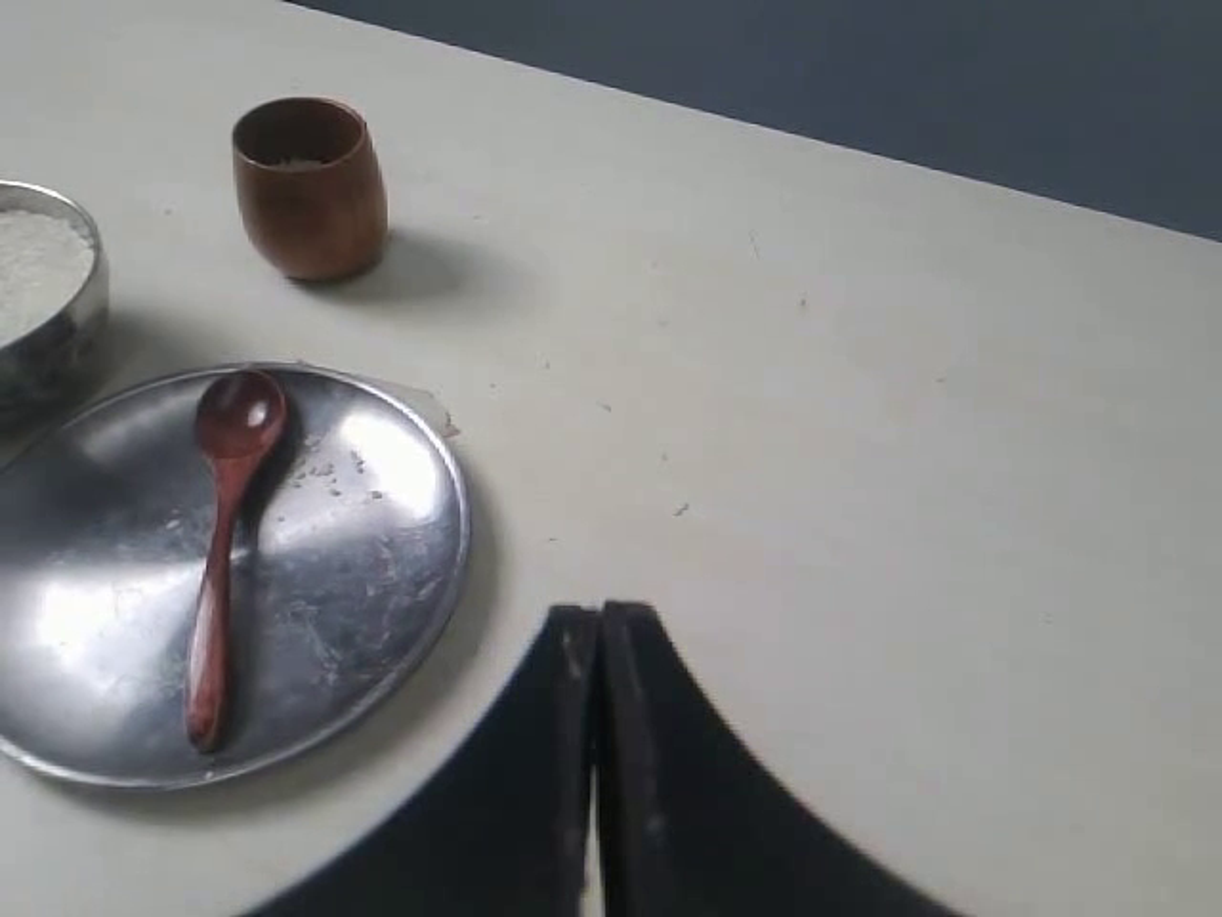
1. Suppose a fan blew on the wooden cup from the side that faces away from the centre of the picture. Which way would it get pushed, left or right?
right
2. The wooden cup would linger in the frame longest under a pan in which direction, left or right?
left
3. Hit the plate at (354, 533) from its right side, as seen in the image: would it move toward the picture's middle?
no
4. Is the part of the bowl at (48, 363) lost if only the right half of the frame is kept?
yes
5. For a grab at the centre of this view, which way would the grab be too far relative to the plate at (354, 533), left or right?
right
